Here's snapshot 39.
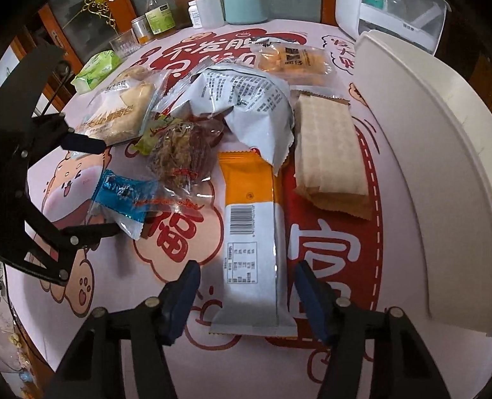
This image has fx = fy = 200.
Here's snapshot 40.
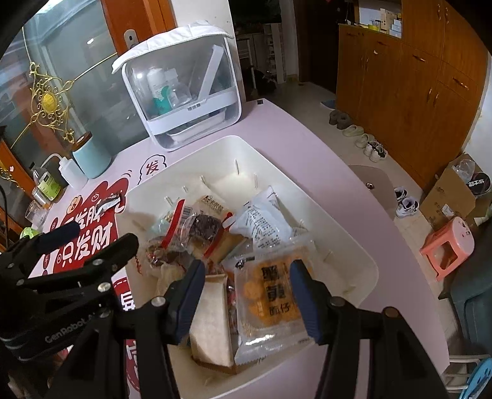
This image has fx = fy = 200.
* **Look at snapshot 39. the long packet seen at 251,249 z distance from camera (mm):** 111
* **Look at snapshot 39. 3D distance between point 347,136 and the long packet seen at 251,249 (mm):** 125
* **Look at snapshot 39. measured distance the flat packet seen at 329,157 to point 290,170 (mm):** 33
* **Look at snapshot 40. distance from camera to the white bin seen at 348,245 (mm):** 190
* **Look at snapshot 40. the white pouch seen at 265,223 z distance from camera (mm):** 238
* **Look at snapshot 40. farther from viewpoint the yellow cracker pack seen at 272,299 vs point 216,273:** point 216,273
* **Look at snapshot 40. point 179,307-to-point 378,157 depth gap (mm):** 1249
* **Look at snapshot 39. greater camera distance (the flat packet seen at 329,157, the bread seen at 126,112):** bread
